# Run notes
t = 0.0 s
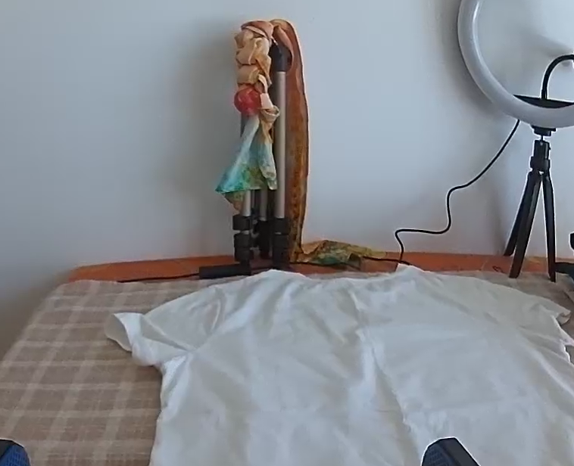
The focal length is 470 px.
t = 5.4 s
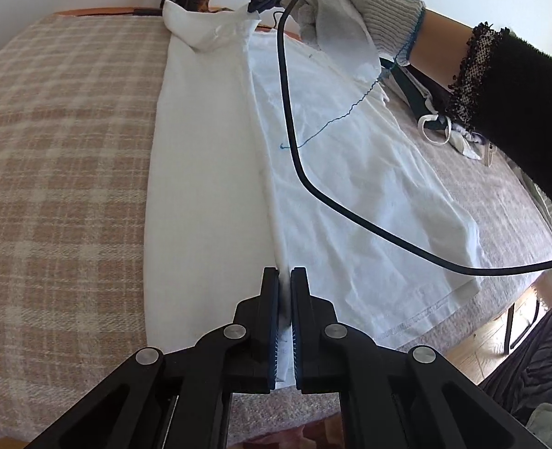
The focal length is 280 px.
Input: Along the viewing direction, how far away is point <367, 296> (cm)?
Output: 17.5 centimetres.
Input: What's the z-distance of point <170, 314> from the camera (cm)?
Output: 13.1 centimetres.
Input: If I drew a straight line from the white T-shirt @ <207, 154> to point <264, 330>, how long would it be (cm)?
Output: 14.8 centimetres.
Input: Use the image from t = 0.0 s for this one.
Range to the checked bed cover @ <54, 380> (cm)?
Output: 39.3 centimetres.
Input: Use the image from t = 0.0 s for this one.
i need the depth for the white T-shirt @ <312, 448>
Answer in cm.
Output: 31.5 centimetres.
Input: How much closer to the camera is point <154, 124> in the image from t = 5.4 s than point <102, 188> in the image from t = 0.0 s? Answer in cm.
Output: 43.3 centimetres.
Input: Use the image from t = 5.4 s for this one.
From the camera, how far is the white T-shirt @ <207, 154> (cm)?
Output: 19.7 centimetres.
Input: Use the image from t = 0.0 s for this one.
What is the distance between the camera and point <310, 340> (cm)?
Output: 45.5 centimetres.
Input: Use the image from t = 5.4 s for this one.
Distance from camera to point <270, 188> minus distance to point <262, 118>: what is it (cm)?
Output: -5.9 centimetres.
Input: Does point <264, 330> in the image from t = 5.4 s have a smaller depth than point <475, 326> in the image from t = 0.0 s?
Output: Yes.
